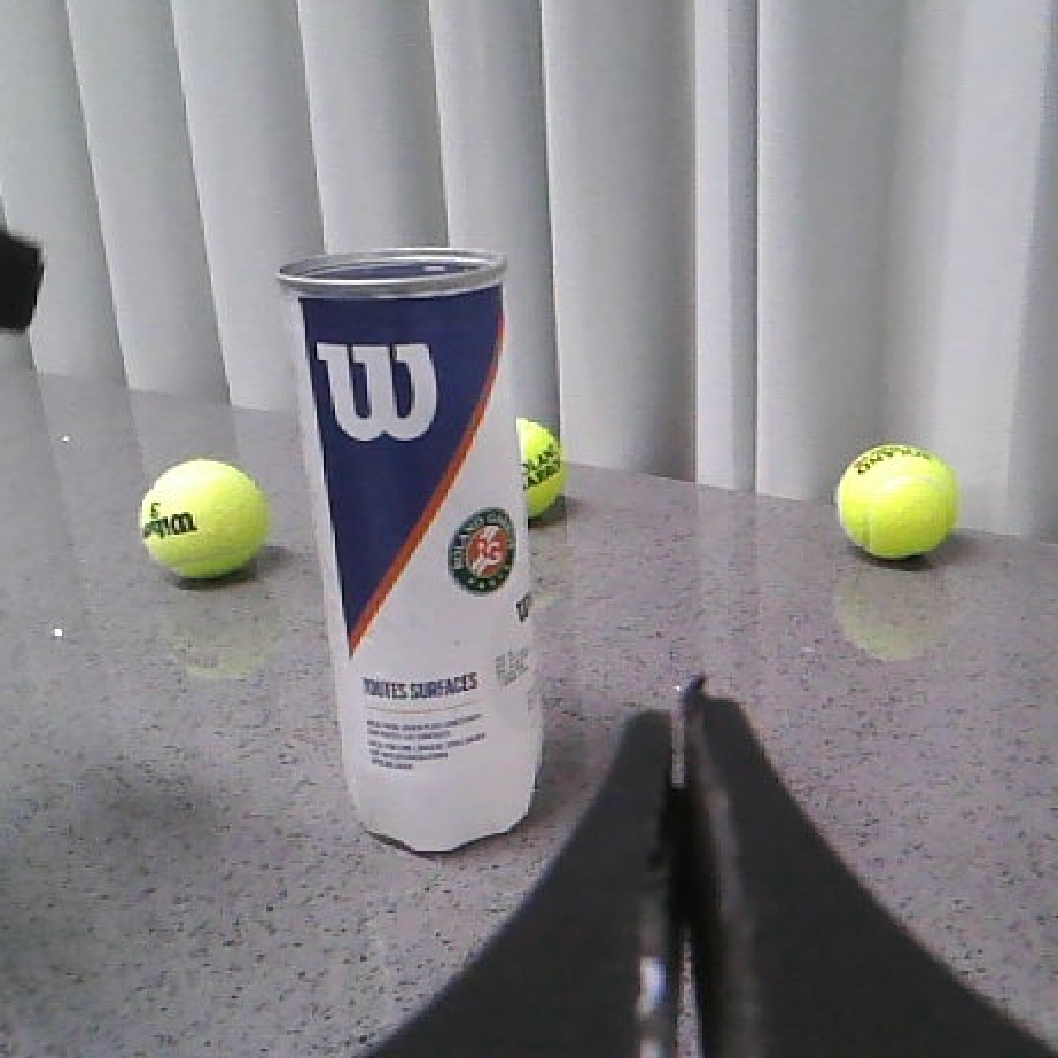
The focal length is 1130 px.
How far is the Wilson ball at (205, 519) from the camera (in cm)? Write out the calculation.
Real size ≈ 6.6 cm
Endpoints: (205, 460), (205, 577)
Size in the image = 577 − 460 = 117 px
Distance = focal length × real size ÷ size in the image = 1130 × 6.6 ÷ 117 = 63.7 cm
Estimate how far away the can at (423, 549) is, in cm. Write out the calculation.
Real size ≈ 6.8 cm
Endpoints: (320, 559), (526, 540)
Size in the image = √((526 − 320)² + (559 − 540)²) = 207 px
Distance = focal length × real size ÷ size in the image = 1130 × 6.8 ÷ 207 = 37.1 cm
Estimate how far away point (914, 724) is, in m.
0.487
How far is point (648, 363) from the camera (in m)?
0.796
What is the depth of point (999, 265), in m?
0.653
